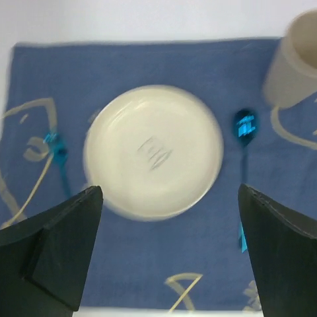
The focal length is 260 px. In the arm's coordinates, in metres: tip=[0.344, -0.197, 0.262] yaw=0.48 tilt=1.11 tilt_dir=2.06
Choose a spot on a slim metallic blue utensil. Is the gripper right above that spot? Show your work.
Slim metallic blue utensil: pixel (58, 158)
Where the gripper would land: (172, 210)
Error right in the image ≈ -0.178 m
Error up in the image ≈ 0.079 m
Image right, in the arm's axes = (cos(yaw), sin(yaw)) = (cos(0.48), sin(0.48)) = (0.887, 0.462)
Image up, in the arm's axes = (-sin(yaw), cos(yaw)) = (-0.462, 0.887)
Move = error right × image right + error up × image up = -0.178 × (0.887, 0.462) + 0.079 × (-0.462, 0.887) = (-0.194, -0.012) m
Target = tip + move = (0.344, -0.197) + (-0.194, -0.012) = (0.150, -0.209) m
Distance to move = √((-0.194)² + (-0.012)²) = 0.194 m
Lined up (within 0.02 m)? 0.194 ≥ 0.02, so no
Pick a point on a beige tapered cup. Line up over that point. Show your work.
Beige tapered cup: pixel (313, 56)
Where the gripper would land: (172, 210)
Error right in the image ≈ 0.193 m
Error up in the image ≈ 0.205 m
Image right, in the arm's axes = (cos(yaw), sin(yaw)) = (cos(0.48), sin(0.48)) = (0.887, 0.462)
Image up, in the arm's axes = (-sin(yaw), cos(yaw)) = (-0.462, 0.887)
Move = error right × image right + error up × image up = 0.193 × (0.887, 0.462) + 0.205 × (-0.462, 0.887) = (0.076, 0.271) m
Target = tip + move = (0.344, -0.197) + (0.076, 0.271) = (0.420, 0.074) m
Distance to move = √(0.076² + 0.271²) = 0.281 m
Lined up already (within 0.02 m)? 0.281 ≥ 0.02, so no
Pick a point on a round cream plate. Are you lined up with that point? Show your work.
Round cream plate: pixel (153, 151)
Where the gripper would land: (172, 210)
Error right in the image ≈ -0.029 m
Error up in the image ≈ 0.091 m
Image right, in the arm's axes = (cos(yaw), sin(yaw)) = (cos(0.48), sin(0.48)) = (0.887, 0.462)
Image up, in the arm's axes = (-sin(yaw), cos(yaw)) = (-0.462, 0.887)
Move = error right × image right + error up × image up = -0.029 × (0.887, 0.462) + 0.091 × (-0.462, 0.887) = (-0.068, 0.067) m
Target = tip + move = (0.344, -0.197) + (-0.068, 0.067) = (0.276, -0.130) m
Distance to move = √((-0.068)² + 0.067²) = 0.095 m
Lined up (within 0.02 m)? 0.095 ≥ 0.02, so no
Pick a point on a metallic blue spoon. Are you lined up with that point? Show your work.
Metallic blue spoon: pixel (244, 132)
Where the gripper would land: (172, 210)
Error right in the image ≈ 0.108 m
Error up in the image ≈ 0.114 m
Image right, in the arm's axes = (cos(yaw), sin(yaw)) = (cos(0.48), sin(0.48)) = (0.887, 0.462)
Image up, in the arm's axes = (-sin(yaw), cos(yaw)) = (-0.462, 0.887)
Move = error right × image right + error up × image up = 0.108 × (0.887, 0.462) + 0.114 × (-0.462, 0.887) = (0.043, 0.151) m
Target = tip + move = (0.344, -0.197) + (0.043, 0.151) = (0.387, -0.046) m
Distance to move = √(0.043² + 0.151²) = 0.157 m
Lined up (within 0.02 m)? 0.157 ≥ 0.02, so no
